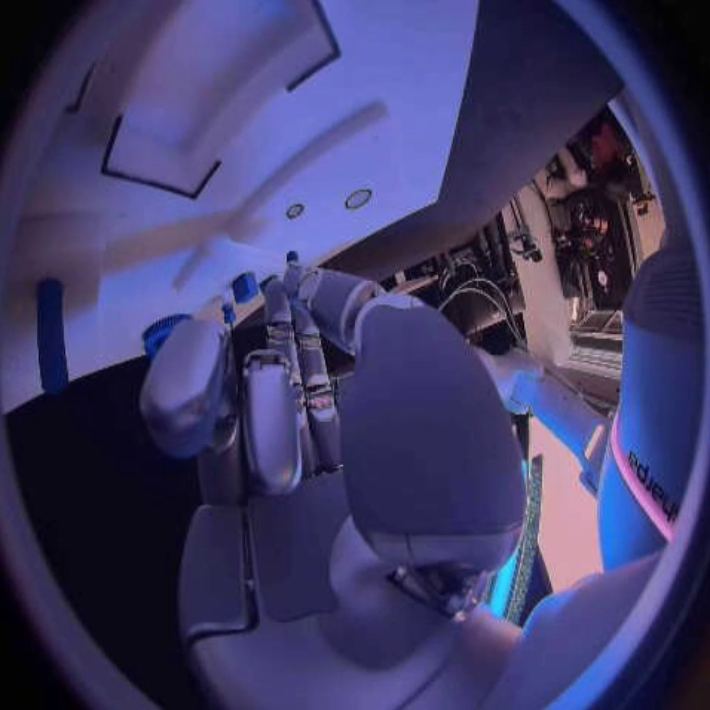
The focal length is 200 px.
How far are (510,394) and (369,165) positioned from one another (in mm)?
496

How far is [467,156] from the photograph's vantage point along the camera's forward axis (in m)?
0.133

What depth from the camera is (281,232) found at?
0.446 ft

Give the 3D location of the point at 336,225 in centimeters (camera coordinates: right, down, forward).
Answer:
(-1.6, -9.4, 16.7)

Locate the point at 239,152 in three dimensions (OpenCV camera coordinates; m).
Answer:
(-0.051, -0.073, 0.063)

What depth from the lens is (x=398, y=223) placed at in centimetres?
23.6

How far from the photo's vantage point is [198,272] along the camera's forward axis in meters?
0.122

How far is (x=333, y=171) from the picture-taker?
100 millimetres

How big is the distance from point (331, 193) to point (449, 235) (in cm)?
37.5

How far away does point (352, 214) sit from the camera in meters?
0.160

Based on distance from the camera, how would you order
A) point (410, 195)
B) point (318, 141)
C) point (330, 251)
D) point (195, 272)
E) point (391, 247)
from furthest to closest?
point (391, 247)
point (330, 251)
point (410, 195)
point (195, 272)
point (318, 141)

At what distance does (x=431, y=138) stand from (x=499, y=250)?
1.823 ft

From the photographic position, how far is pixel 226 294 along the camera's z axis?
0.183 metres

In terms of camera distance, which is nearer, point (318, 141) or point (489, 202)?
point (318, 141)

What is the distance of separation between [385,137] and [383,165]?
0.079 feet

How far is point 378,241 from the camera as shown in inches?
10.68

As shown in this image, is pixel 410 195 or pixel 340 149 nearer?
pixel 340 149

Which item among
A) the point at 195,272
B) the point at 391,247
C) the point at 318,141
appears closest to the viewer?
the point at 318,141

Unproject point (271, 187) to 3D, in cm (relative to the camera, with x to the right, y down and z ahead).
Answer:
(-4.7, -7.5, 9.2)

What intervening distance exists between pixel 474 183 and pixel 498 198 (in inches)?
4.76

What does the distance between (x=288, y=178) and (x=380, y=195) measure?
8.8 cm

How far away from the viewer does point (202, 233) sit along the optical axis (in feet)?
0.307
